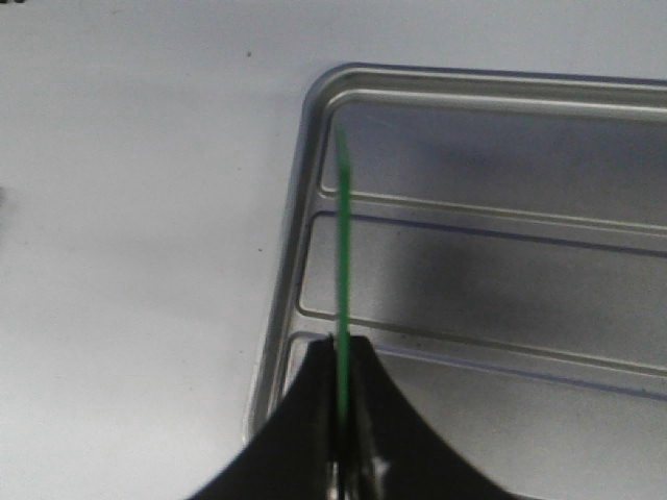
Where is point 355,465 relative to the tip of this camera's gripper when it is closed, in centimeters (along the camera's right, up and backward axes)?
(0.1, -0.5, 3.2)

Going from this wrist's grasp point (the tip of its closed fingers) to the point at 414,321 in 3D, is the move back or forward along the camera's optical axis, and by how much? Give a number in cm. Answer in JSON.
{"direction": "forward", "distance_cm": 6.0}

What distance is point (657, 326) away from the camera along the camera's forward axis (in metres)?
0.164

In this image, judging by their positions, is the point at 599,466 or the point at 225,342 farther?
the point at 225,342

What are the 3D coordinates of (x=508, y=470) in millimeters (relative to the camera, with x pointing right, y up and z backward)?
(56, -73, -162)

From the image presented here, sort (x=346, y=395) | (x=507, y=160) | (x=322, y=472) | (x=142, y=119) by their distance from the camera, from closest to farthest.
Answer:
(x=322, y=472)
(x=346, y=395)
(x=507, y=160)
(x=142, y=119)

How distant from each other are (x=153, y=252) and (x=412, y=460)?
0.157 meters

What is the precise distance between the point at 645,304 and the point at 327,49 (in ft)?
0.480

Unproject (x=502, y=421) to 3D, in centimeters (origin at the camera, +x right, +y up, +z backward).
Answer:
(5.5, -5.9, -16.6)

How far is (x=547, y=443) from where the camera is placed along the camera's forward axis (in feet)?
0.532

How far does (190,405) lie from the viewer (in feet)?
0.613

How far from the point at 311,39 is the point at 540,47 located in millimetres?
88

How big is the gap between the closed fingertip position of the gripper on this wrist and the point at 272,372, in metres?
0.071

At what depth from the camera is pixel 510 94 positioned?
7.30 inches

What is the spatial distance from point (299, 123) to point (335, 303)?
0.231ft

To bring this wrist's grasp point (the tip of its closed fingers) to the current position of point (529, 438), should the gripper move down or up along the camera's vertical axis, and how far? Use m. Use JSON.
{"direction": "down", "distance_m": 0.031}

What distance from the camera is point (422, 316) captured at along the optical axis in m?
0.176

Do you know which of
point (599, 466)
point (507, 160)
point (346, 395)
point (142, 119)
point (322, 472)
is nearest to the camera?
point (322, 472)

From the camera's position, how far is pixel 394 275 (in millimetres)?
181

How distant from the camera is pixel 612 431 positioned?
0.160 metres

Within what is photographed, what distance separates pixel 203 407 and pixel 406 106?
0.133 metres

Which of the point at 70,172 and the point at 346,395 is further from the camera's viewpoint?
the point at 70,172

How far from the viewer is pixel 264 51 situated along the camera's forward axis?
21.1cm

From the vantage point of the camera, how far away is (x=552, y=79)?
0.588 ft

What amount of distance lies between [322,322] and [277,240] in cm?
3.6

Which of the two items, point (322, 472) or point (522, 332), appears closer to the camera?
point (322, 472)

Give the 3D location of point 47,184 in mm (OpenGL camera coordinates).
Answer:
(-118, 22, -216)
